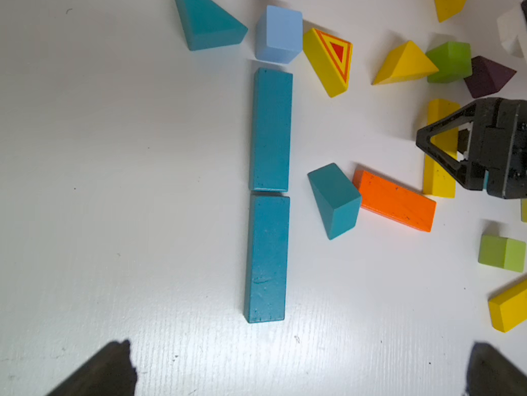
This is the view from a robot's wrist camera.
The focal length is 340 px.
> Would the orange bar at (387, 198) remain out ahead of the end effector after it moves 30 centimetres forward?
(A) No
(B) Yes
A
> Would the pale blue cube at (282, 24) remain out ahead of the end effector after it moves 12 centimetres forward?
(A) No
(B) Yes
B
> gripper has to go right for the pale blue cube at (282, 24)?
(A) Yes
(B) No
B
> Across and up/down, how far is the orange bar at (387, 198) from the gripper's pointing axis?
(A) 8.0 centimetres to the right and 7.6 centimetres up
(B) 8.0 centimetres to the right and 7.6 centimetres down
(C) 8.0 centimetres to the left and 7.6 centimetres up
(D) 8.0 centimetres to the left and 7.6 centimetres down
B
